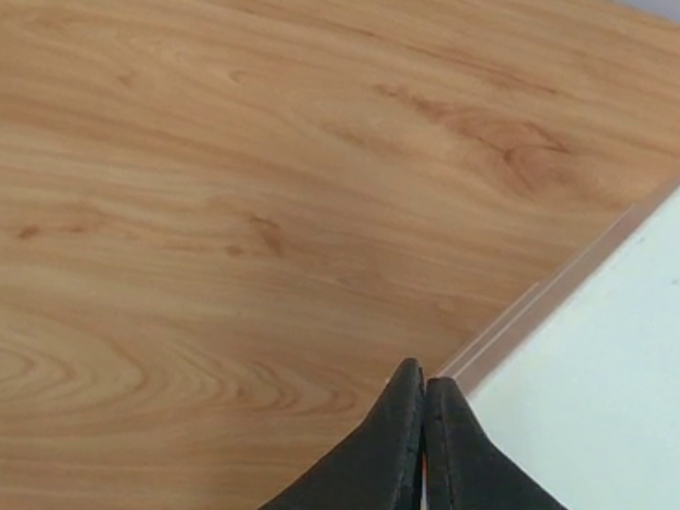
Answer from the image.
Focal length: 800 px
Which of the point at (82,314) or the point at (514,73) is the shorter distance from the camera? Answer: point at (82,314)
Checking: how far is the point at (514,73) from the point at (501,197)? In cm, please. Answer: 9.3
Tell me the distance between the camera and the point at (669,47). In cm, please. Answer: 55.7
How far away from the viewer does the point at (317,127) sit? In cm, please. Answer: 46.0
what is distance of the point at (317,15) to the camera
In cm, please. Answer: 49.0
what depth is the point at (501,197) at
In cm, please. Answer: 47.1
